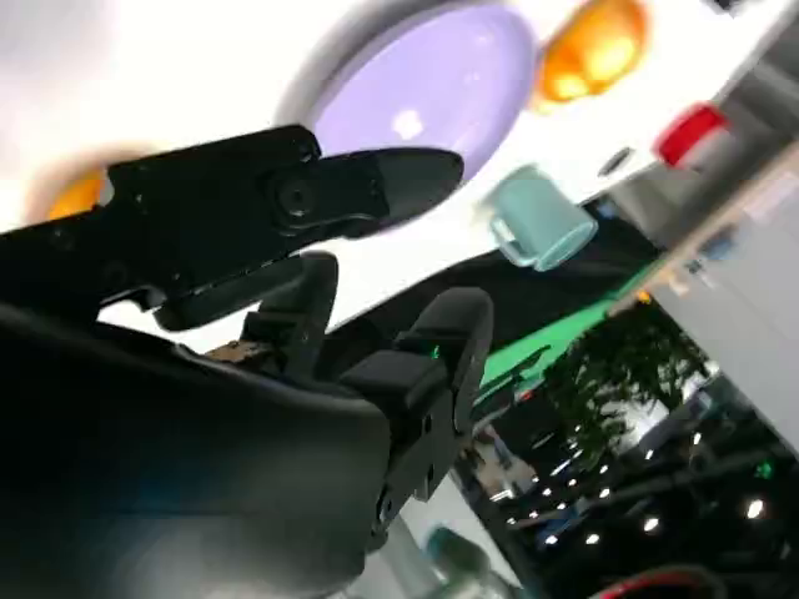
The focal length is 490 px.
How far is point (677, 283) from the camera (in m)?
2.300
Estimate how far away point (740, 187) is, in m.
1.760
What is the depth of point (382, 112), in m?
0.330
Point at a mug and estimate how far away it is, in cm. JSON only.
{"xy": [539, 230], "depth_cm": 51.6}
